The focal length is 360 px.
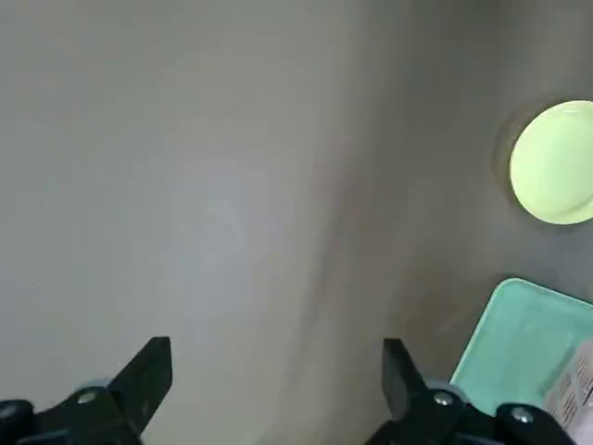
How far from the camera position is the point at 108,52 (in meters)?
0.530

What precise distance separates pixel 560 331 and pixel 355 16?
61.5 cm

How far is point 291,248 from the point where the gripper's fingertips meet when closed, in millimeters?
428

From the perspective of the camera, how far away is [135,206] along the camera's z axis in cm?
57.1

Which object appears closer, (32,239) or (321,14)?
(321,14)

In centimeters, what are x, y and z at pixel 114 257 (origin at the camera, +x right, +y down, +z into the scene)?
(-30.0, 4.8, 58.5)

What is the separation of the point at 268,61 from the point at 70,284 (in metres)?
0.481

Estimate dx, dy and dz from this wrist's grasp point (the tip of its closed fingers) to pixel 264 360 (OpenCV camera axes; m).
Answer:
(-0.050, 0.178, 0.462)

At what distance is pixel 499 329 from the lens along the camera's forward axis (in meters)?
0.609

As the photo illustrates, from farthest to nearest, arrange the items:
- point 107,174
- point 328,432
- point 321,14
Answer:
point 328,432
point 107,174
point 321,14

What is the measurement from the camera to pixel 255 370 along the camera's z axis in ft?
2.039

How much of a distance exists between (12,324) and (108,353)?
0.550 ft

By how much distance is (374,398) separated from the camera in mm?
632

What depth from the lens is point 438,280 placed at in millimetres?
595

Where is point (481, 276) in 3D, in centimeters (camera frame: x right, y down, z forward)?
(30.4, 8.2, 59.4)

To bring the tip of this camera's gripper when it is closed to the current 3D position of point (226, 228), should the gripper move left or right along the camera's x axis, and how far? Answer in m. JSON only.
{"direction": "left", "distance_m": 0.106}

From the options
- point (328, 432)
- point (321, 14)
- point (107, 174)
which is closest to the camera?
point (321, 14)

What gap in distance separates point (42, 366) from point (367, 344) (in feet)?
1.856

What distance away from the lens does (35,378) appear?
625 millimetres

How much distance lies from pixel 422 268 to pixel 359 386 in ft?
0.771

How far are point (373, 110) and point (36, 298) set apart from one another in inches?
24.86

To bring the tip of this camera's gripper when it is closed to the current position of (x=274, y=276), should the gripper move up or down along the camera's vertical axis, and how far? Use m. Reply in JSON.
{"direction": "down", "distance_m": 0.030}

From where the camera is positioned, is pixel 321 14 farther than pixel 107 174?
No

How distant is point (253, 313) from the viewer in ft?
1.978

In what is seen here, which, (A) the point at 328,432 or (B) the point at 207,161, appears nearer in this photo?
(B) the point at 207,161

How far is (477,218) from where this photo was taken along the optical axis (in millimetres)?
577

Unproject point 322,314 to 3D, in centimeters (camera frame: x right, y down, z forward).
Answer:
(4.2, 14.6, 60.4)
